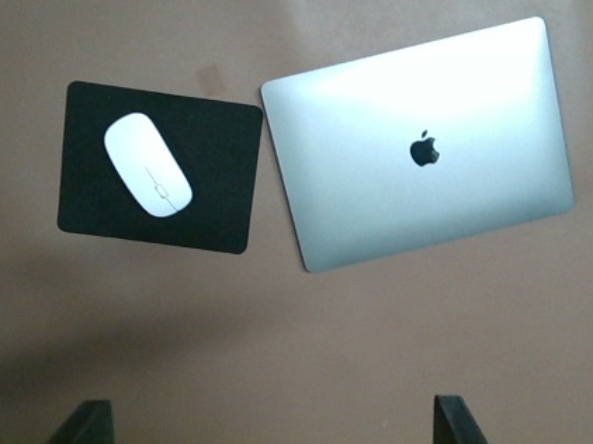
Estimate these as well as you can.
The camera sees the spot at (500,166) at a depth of 58 centimetres.
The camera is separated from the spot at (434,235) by 59 centimetres.
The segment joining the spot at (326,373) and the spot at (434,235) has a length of 20 centimetres.
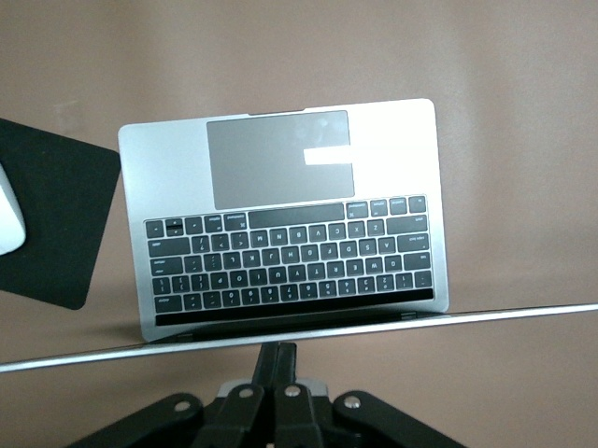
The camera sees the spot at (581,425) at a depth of 37 centimetres.
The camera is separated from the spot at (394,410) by 11 centimetres.
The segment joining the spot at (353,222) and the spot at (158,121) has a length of 21 centimetres.
